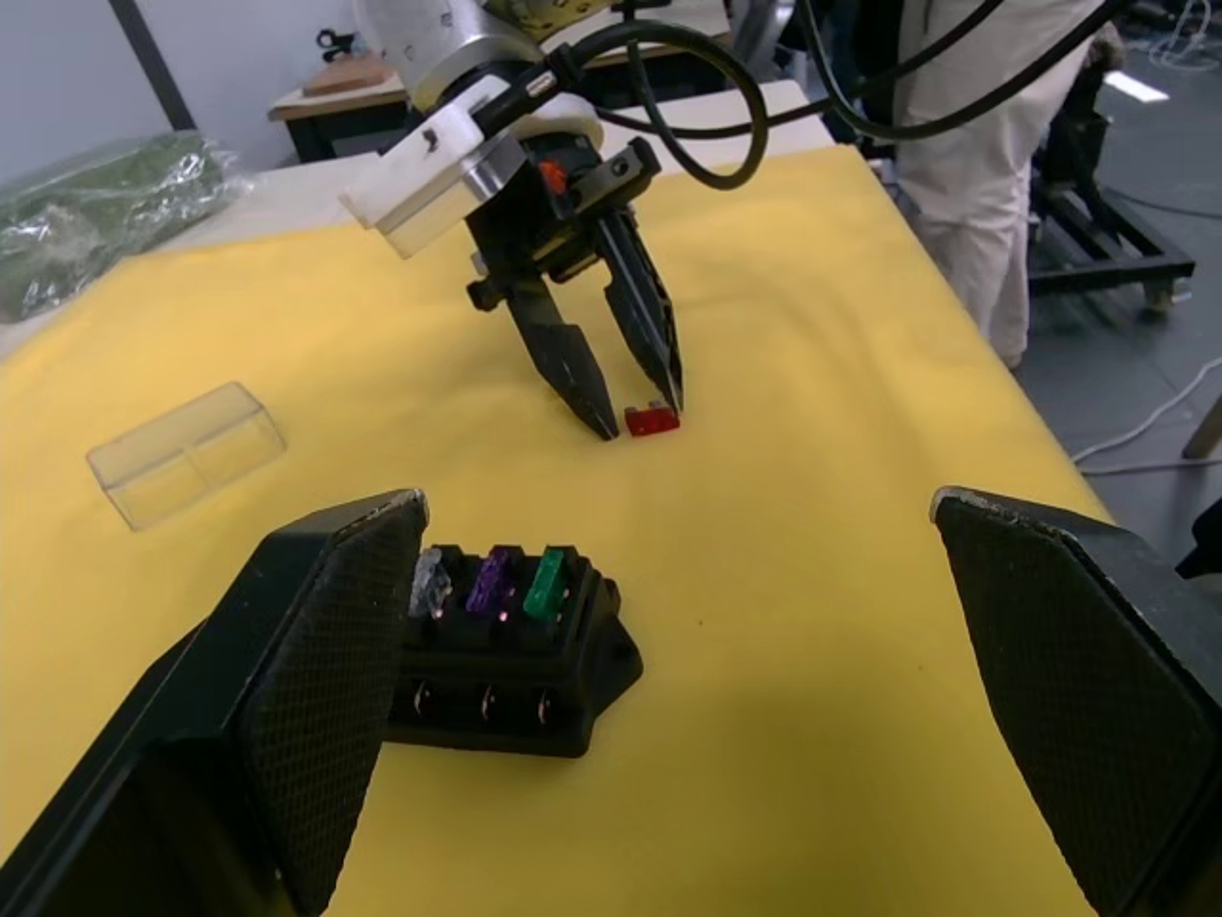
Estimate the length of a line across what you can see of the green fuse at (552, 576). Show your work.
Physical span: about 1.9 cm
Edge pixels: (536, 620), (562, 552)
Span in pixels = sqrt((562 - 536)^2 + (620 - 552)^2) = 73 px
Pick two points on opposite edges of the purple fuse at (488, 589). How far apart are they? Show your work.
Physical span: about 1.8 cm
Edge pixels: (480, 616), (502, 549)
Span in pixels = sqrt((502 - 480)^2 + (616 - 549)^2) = 71 px
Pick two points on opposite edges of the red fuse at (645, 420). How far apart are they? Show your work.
Physical span: about 1.7 cm
Edge pixels: (628, 425), (674, 412)
Span in pixels = sqrt((674 - 628)^2 + (425 - 412)^2) = 48 px
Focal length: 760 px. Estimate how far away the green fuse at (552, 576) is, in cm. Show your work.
Distance = focal length * physical span / span in pixels = 760 * 1.9 / 73 = 19.8 cm
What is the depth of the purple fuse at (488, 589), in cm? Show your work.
Distance = focal length * physical span / span in pixels = 760 * 1.8 / 71 = 19.3 cm
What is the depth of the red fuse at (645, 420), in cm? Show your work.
Distance = focal length * physical span / span in pixels = 760 * 1.7 / 48 = 26.9 cm
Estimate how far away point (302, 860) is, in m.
0.065
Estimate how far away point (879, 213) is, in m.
0.391
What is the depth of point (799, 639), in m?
0.193
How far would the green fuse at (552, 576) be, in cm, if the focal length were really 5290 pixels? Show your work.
Distance = focal length * physical span / span in pixels = 5290 * 1.9 / 73 = 137.7 cm
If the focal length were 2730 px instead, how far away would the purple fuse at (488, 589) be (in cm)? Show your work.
Distance = focal length * physical span / span in pixels = 2730 * 1.8 / 71 = 69.2 cm
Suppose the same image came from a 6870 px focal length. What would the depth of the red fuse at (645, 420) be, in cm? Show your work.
Distance = focal length * physical span / span in pixels = 6870 * 1.7 / 48 = 243.3 cm
